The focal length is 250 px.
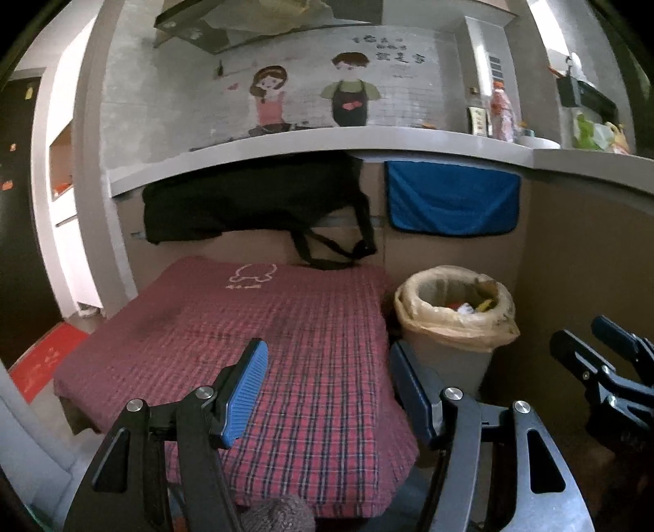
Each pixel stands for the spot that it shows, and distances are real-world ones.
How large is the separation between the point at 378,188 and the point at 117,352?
63.9cm

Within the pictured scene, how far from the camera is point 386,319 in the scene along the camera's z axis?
505 mm

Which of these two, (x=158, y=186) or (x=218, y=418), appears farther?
(x=158, y=186)

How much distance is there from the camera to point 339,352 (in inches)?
13.33

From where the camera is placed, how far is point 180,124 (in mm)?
944

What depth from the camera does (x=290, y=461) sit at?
0.190 metres

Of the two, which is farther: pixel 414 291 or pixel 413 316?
pixel 414 291

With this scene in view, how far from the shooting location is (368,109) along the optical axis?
0.926m

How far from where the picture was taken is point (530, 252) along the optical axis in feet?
1.668

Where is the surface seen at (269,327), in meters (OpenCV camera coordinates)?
(-0.094, 0.083, 0.398)

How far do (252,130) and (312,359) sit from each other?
44.48 inches

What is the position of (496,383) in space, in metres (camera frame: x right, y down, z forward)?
(0.555, 0.352, 0.639)

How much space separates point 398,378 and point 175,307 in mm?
507

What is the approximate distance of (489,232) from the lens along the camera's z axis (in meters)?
0.529

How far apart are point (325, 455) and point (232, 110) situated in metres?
1.363

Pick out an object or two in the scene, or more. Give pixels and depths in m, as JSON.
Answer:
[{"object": "black bag", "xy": [254, 201], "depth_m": 0.574}, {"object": "yellowish bag liner", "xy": [491, 332], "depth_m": 0.363}, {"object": "red plaid cushion", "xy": [254, 327], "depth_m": 0.396}, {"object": "grey counter ledge", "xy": [327, 143], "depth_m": 0.500}, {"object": "blue cloth", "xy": [454, 201], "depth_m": 0.517}, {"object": "grey trash bin", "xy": [446, 356], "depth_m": 0.397}]

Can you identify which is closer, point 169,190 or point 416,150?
point 416,150

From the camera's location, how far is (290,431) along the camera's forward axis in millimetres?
224
